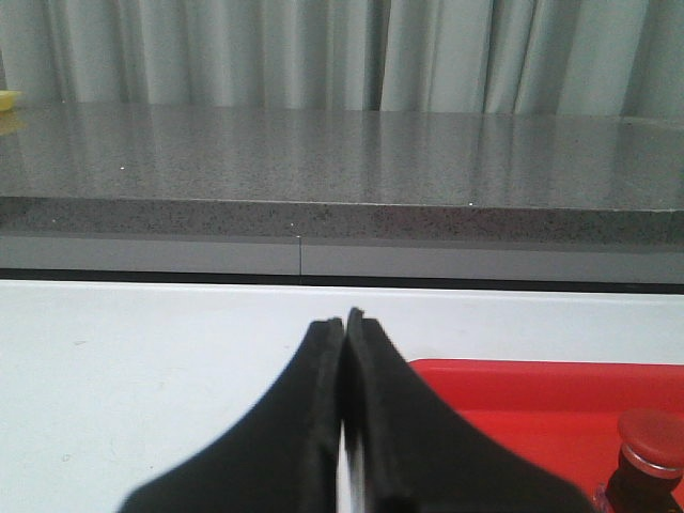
From the surface at 352,51 to the surface at 27,410 it is 91 centimeters.
The depth of the surface at 310,319 is 51 centimeters.
The image puts the surface at 633,486 at a depth of 26 centimeters.
